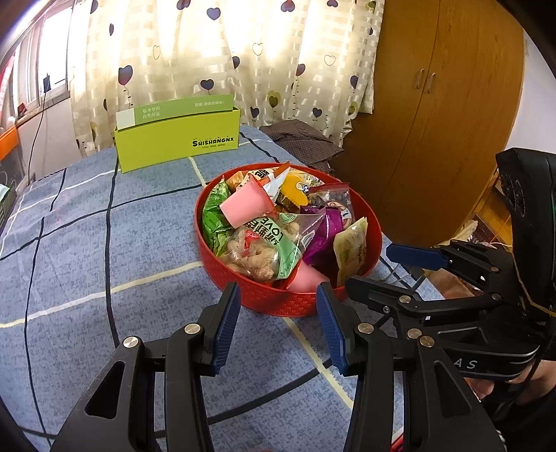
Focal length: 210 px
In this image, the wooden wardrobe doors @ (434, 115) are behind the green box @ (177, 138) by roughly 207 mm.
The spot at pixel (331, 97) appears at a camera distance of 776 mm.
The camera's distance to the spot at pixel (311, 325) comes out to 196 mm.
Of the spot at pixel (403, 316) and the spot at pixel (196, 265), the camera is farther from the spot at pixel (196, 265).
